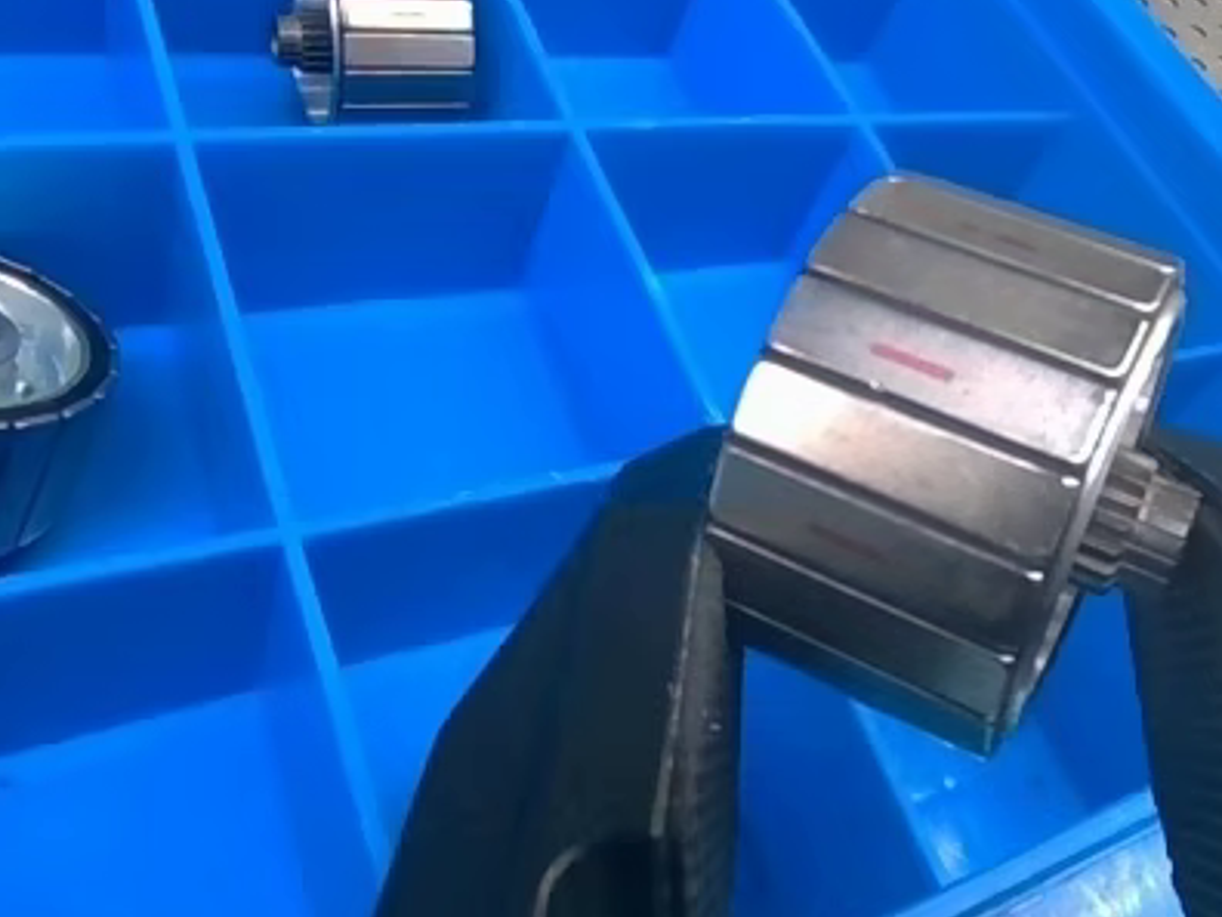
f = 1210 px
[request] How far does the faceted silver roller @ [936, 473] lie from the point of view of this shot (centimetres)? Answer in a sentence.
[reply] The depth of the faceted silver roller @ [936, 473] is 7.5 cm.
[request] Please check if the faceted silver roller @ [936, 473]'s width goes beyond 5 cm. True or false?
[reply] false
